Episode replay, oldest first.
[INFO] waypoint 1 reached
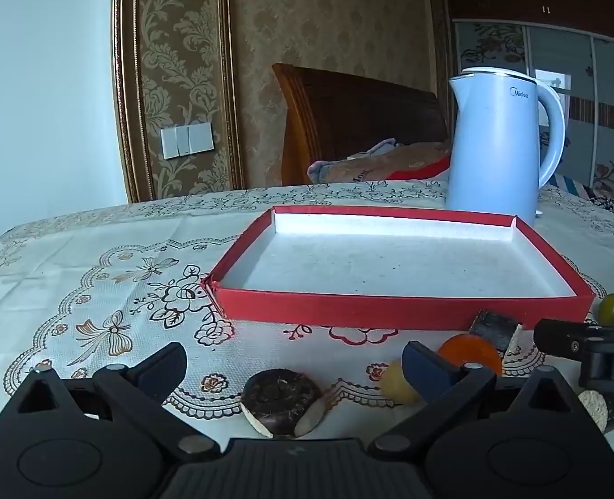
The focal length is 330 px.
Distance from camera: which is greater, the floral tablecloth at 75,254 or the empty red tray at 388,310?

the floral tablecloth

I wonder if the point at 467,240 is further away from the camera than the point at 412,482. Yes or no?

yes

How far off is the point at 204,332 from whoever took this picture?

24.2 cm

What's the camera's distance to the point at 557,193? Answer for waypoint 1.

59.4 cm

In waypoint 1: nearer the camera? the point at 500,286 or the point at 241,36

the point at 500,286

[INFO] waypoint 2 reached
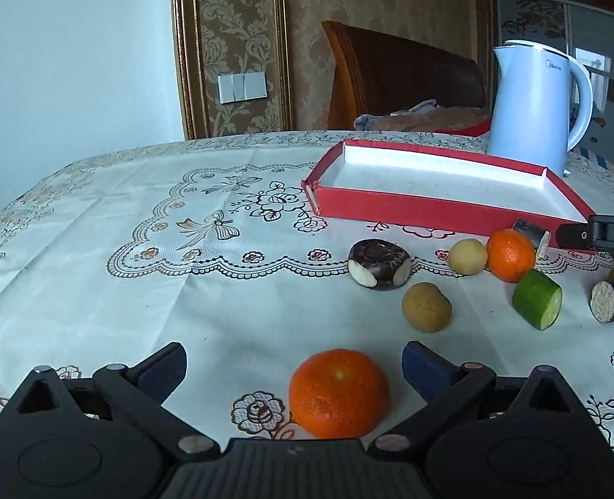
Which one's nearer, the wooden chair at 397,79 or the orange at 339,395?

the orange

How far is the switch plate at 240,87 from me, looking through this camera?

95.2 cm

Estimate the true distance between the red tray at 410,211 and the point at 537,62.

37.3 cm

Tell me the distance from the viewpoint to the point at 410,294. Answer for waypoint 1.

28.0 cm

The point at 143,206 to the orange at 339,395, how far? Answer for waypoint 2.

34.2 cm

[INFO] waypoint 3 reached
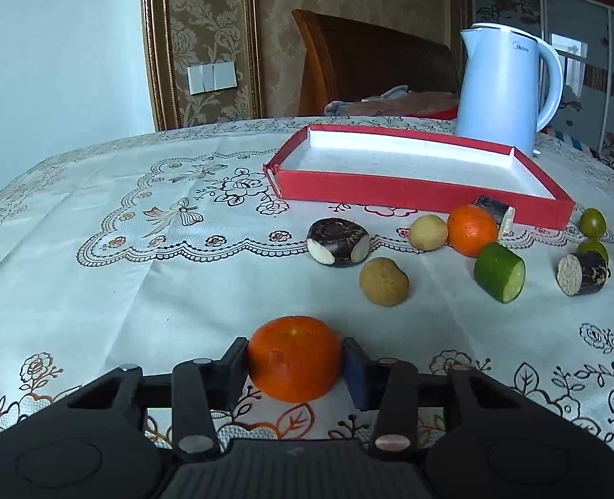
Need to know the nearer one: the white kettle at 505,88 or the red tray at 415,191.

the red tray

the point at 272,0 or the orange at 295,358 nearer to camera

the orange at 295,358

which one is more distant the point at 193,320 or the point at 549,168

the point at 549,168

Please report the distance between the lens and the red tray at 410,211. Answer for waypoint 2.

29.5 cm

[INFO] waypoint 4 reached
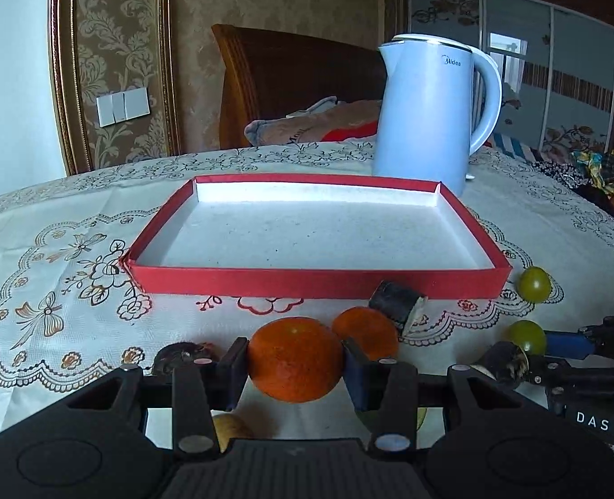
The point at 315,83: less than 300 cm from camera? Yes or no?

yes

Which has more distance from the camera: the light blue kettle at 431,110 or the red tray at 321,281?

the light blue kettle

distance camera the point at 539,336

18.8 cm

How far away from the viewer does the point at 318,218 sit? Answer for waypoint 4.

37.4 cm

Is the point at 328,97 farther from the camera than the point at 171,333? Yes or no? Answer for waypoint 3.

yes

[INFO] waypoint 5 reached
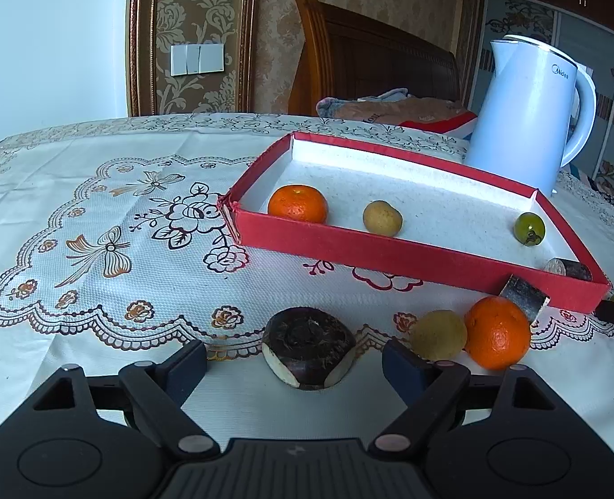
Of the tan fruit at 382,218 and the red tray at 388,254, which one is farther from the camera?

the tan fruit

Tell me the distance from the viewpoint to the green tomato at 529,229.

27.3 cm

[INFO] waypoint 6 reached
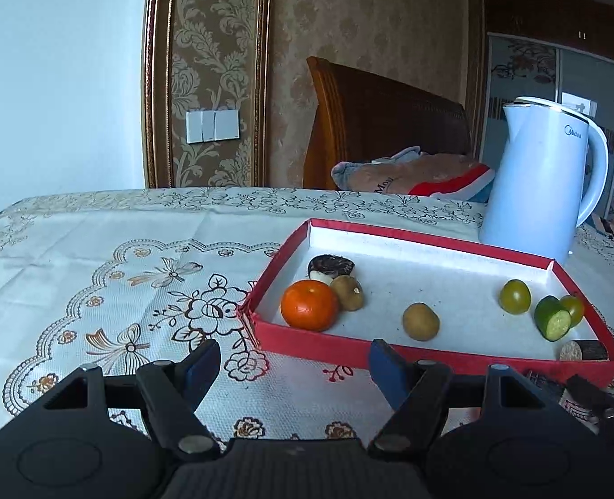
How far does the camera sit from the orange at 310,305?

23.9 cm

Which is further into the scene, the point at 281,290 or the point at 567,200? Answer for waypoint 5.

the point at 567,200

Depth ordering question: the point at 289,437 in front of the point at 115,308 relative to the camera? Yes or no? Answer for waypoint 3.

yes

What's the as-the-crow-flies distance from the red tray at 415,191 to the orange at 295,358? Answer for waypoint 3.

21.8 cm

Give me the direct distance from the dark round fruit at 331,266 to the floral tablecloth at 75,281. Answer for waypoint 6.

26.5 cm

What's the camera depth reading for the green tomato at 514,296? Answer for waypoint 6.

27.5 cm

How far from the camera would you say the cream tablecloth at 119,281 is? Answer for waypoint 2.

24.0 cm

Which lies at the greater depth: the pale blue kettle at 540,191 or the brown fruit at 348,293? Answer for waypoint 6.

the pale blue kettle

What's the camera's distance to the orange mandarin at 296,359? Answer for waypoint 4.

12.8 cm

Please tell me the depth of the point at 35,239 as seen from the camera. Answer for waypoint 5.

21.5 cm

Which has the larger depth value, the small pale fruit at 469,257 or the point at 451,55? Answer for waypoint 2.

the point at 451,55

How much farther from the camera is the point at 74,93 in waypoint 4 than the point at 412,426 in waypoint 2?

59.4 cm

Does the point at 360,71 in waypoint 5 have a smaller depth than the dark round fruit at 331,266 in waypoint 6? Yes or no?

no

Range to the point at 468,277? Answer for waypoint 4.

24.7 cm

